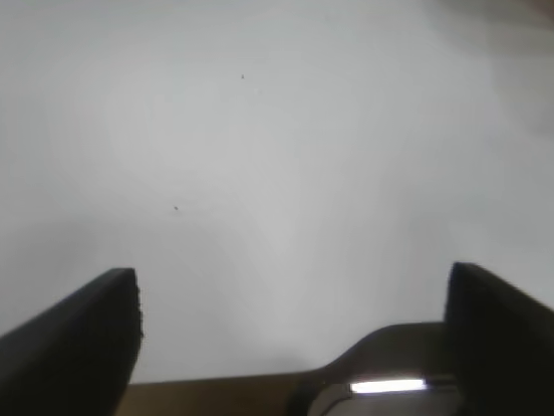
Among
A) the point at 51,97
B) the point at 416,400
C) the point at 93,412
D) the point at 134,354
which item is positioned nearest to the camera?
the point at 93,412

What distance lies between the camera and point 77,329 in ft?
0.311

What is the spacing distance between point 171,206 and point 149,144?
0.136 feet

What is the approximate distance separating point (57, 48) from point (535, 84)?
0.306 m

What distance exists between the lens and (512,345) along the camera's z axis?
9.3 centimetres

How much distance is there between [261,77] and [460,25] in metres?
0.137

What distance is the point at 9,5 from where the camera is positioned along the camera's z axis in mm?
334

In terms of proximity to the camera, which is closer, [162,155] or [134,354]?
[134,354]

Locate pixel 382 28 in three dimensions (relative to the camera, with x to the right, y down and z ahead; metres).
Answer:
(0.070, -0.118, 0.337)

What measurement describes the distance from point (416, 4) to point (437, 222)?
0.482 ft

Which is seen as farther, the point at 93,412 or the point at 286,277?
the point at 286,277

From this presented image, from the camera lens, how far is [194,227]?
1.028ft

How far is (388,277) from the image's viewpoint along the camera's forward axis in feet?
1.016

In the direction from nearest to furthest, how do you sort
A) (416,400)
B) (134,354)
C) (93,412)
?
1. (93,412)
2. (134,354)
3. (416,400)

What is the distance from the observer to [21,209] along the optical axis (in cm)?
31.4

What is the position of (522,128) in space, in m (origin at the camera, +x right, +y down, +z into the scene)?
(0.158, -0.051, 0.327)

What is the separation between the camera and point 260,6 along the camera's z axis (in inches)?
13.30

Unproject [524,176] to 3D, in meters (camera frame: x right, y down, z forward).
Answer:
(0.156, -0.020, 0.321)

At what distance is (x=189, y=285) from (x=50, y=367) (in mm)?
224

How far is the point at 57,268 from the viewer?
30.9 centimetres

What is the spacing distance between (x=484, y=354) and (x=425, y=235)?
0.215 metres

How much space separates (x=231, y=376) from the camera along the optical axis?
11.84 inches
